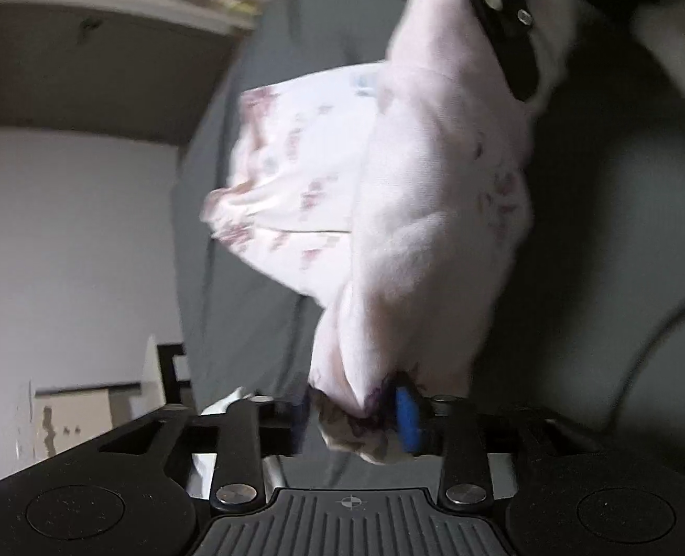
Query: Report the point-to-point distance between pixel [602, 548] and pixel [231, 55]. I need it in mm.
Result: 2515
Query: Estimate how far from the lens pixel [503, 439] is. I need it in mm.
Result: 84
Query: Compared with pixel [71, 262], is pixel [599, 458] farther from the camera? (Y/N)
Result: N
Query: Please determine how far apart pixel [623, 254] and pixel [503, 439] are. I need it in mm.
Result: 143
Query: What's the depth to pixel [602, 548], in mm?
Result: 41
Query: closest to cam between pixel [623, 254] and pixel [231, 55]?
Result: pixel [623, 254]
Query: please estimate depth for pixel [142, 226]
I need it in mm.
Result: 1919
